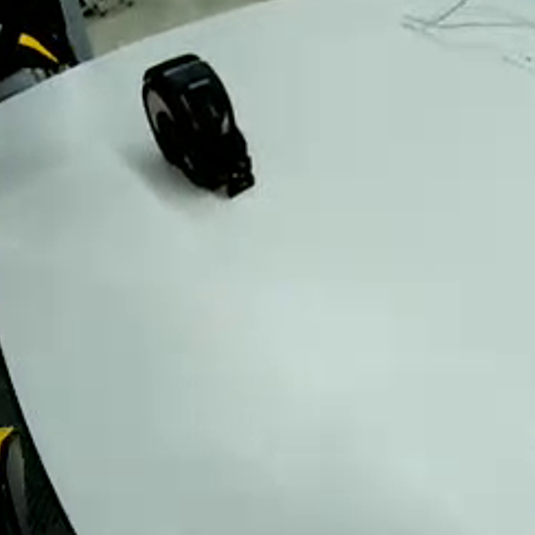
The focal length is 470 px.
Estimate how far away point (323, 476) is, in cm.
17.3
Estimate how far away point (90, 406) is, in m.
0.20
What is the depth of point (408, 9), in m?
0.63
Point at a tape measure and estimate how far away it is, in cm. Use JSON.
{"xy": [200, 117], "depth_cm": 30.6}
